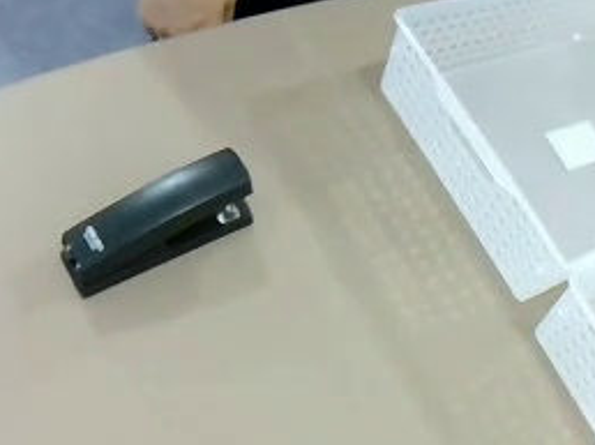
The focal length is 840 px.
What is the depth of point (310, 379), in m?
0.500
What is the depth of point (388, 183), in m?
0.572
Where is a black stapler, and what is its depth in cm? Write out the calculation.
Position in the image: (187, 208)
Edges: (66, 262), (249, 181)
Apparent size = √((249 - 66)² + (262 - 181)²) = 200 px
Actual size ≈ 11.6 cm
Depth = focal length · actual size / apparent size = 840 · 11.6 / 200 = 48.7 cm
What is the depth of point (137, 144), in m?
0.527
